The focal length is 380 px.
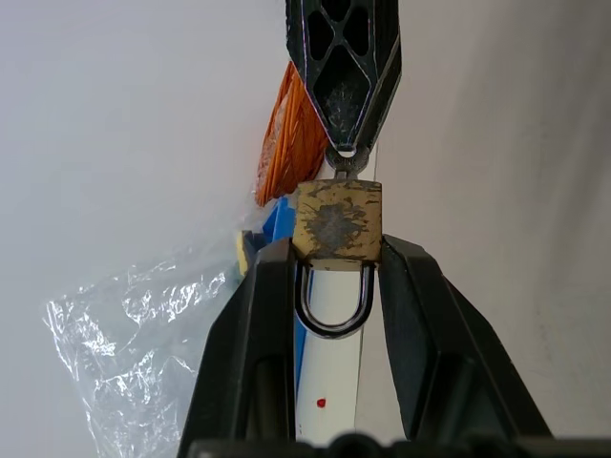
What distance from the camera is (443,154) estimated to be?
0.245 meters

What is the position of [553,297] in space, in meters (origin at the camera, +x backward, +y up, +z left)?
(-0.147, -0.026, -0.098)

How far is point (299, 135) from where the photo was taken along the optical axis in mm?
510

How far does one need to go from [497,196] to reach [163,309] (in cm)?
47.0

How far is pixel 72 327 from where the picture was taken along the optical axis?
533mm

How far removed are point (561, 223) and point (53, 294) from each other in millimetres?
620

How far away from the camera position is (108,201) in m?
0.616

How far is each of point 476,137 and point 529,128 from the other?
0.124 ft

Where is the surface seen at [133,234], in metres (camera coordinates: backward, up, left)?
(-0.621, -0.007, 0.282)

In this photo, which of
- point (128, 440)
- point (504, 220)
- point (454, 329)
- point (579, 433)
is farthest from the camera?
point (128, 440)

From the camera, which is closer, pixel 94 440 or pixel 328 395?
pixel 328 395

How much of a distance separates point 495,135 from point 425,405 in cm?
17.5

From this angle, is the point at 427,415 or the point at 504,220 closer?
the point at 427,415

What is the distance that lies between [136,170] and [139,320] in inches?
10.29

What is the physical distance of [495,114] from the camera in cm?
20.2

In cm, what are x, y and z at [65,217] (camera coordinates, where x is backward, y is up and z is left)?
(-57.6, 2.0, 36.7)

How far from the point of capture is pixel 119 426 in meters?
0.490

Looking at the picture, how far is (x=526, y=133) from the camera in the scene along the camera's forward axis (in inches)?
7.04

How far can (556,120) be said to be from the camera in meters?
0.164

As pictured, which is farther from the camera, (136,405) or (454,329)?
(136,405)

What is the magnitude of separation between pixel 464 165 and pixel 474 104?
0.037 metres

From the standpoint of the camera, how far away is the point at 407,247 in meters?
0.089

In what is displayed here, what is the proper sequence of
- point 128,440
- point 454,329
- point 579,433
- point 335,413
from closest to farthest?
1. point 454,329
2. point 579,433
3. point 335,413
4. point 128,440
